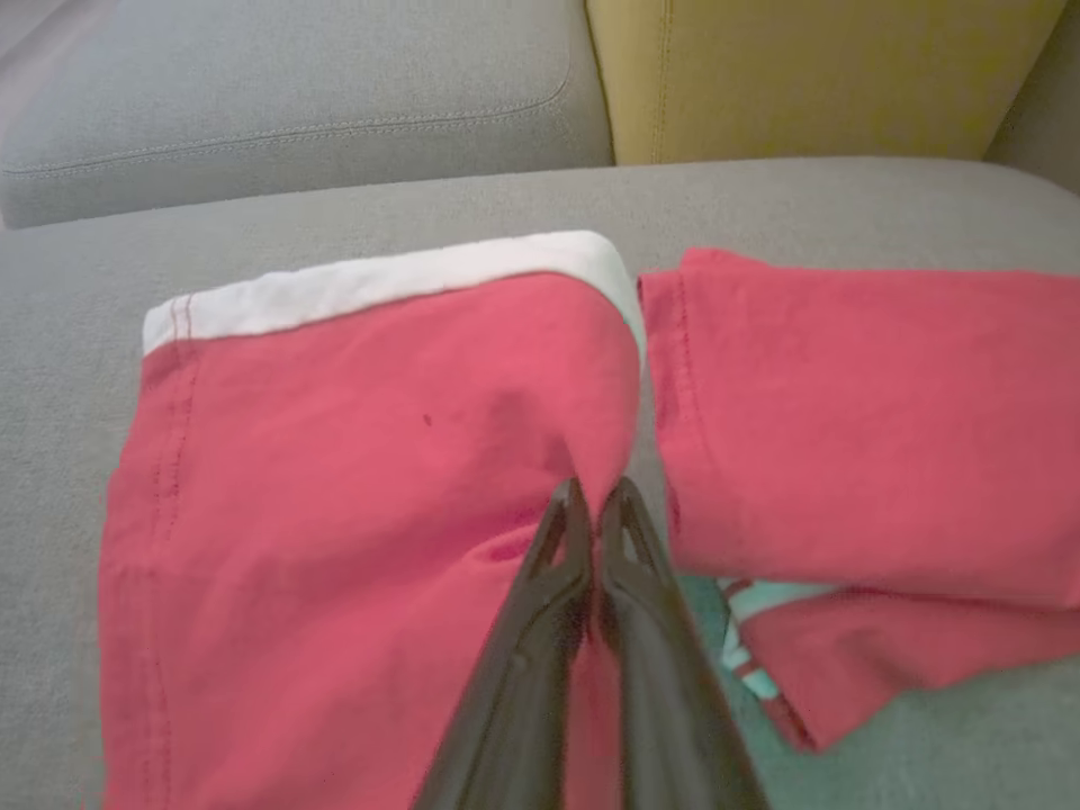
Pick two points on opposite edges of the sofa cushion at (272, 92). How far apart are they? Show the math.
Actual size ≈ 53.3 cm
Opposite edges: (20, 119), (593, 58)
Size in the image = √((593 - 20)² + (119 - 58)²) = 576 px
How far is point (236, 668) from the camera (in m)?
0.125
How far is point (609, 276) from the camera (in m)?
0.128
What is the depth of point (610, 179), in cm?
33.7
